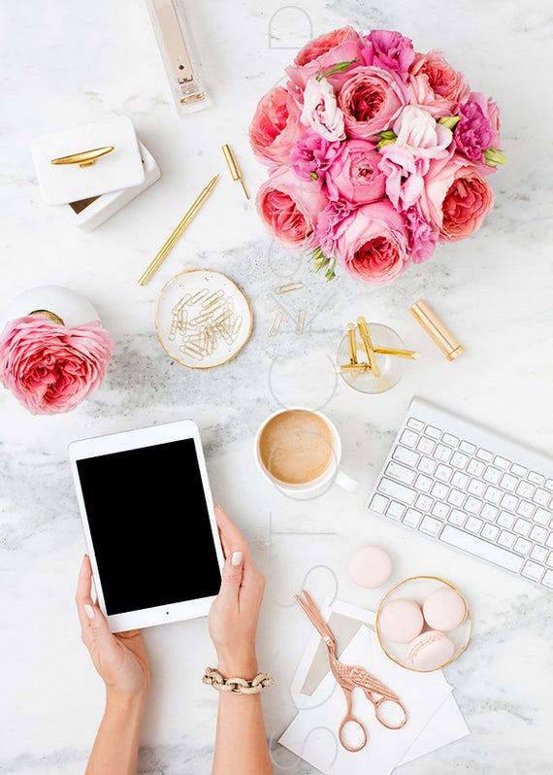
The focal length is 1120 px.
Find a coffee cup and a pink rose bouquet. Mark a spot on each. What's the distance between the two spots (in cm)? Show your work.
Coffee cup: pixel (301, 453), depth ≈ 115.0 cm
Pink rose bouquet: pixel (374, 154), depth ≈ 92.9 cm
Gap across the image ≈ 26.6 cm
Depth gap = 115.0 − 92.9 = 22.1 cm
Total distance = √(gap across the image² + depth gap²) = √(26.6² + 22.1²) = 34.6 cm
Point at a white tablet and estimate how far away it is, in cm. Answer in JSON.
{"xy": [147, 524], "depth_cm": 114.9}
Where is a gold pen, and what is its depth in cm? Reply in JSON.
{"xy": [177, 232], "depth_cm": 115.9}
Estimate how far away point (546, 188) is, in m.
1.16
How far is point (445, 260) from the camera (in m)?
1.17
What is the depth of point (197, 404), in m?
1.17
